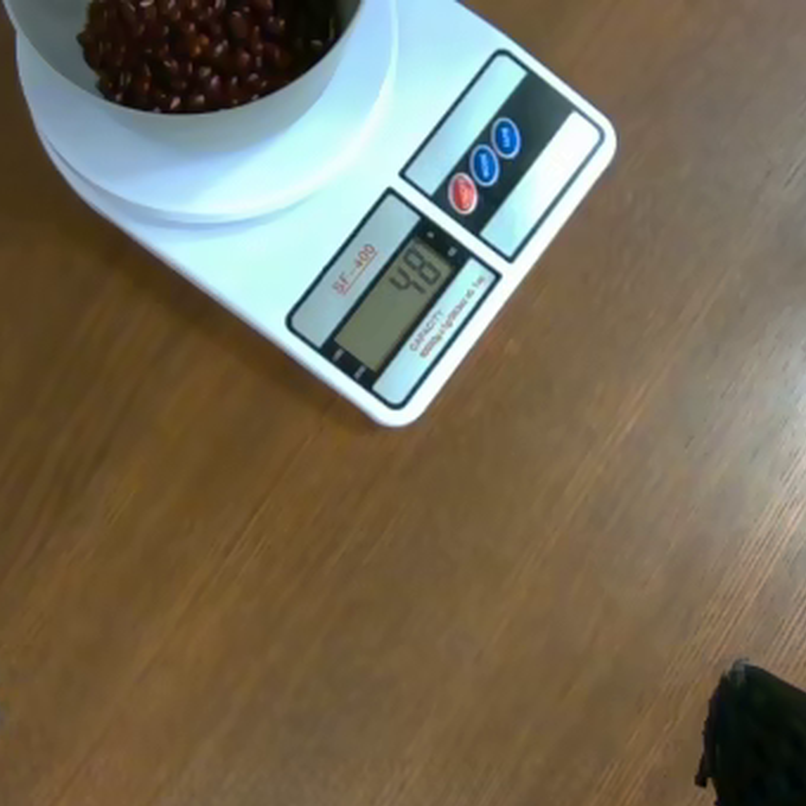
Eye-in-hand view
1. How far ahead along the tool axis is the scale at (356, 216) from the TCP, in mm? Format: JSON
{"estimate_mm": 230}
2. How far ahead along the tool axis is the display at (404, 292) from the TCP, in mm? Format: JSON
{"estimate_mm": 217}
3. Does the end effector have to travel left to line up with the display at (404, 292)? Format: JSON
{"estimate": false}
